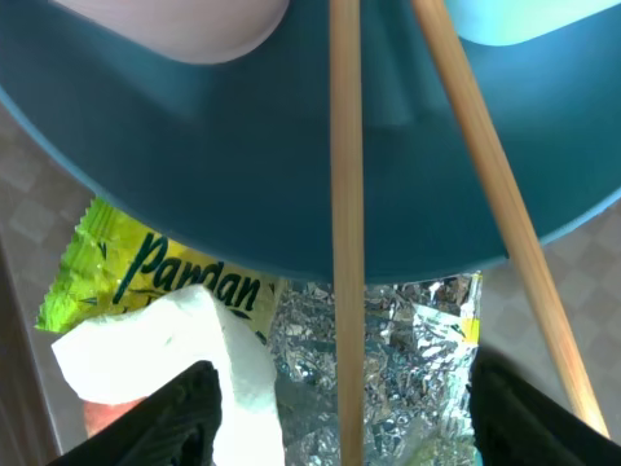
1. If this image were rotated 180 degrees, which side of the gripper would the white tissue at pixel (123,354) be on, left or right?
right
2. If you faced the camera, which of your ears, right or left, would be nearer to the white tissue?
right
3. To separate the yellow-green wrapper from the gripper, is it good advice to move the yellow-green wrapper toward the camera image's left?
yes
